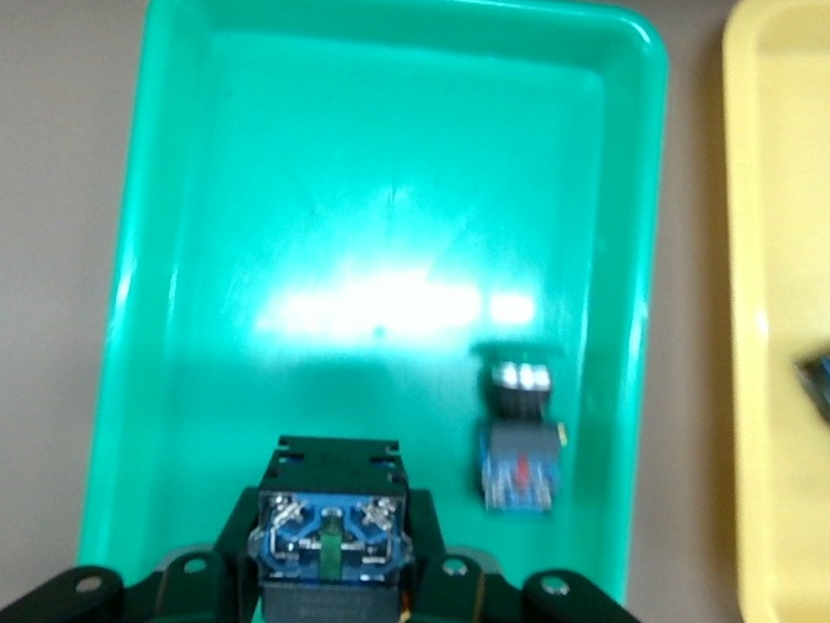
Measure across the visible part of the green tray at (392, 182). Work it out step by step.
Actual size ≈ 24.5 cm
Edges: (116, 268), (646, 311)
Apparent size = √((646 − 116)² + (311 − 268)²) = 532 px
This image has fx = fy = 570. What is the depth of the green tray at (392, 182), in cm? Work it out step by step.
Depth = focal length × actual size ÷ apparent size = 570 × 24.5 ÷ 532 = 26.2 cm
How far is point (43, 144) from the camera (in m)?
0.29
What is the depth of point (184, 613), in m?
0.10
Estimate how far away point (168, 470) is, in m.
0.28
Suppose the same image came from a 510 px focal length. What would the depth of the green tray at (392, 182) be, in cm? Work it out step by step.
Depth = focal length × actual size ÷ apparent size = 510 × 24.5 ÷ 532 = 23.5 cm
